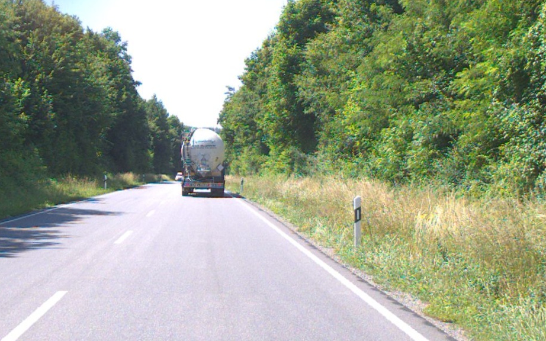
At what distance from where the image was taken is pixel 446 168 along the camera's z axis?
92.8 ft

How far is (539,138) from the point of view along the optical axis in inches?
842

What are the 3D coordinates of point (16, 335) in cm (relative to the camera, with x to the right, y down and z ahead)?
(-236, 145, 868)

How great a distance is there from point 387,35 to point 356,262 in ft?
67.8

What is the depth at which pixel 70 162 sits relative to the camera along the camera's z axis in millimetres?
76599

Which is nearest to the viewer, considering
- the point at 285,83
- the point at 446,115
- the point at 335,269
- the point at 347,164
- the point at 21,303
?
the point at 21,303

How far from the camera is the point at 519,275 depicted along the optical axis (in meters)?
11.7

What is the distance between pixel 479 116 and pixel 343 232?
15.7ft

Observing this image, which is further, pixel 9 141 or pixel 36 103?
pixel 36 103

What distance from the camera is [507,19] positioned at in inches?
930

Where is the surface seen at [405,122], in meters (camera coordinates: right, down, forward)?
(4.59, -1.56, 33.30)

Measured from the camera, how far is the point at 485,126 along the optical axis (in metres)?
24.6

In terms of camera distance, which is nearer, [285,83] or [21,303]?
[21,303]

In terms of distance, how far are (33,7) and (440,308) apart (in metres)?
64.5

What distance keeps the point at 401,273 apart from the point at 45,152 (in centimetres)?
5550

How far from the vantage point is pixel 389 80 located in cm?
3421

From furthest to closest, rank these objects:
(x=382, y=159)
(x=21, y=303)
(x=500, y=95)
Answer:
(x=382, y=159) → (x=500, y=95) → (x=21, y=303)

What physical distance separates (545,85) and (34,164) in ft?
146

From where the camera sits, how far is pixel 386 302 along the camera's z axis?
1136 cm

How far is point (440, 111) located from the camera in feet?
94.5

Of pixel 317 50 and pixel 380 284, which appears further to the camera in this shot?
pixel 317 50

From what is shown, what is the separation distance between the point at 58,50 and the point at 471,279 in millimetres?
65325

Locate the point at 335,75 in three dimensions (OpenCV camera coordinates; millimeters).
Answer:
(3508, -5118, 54171)
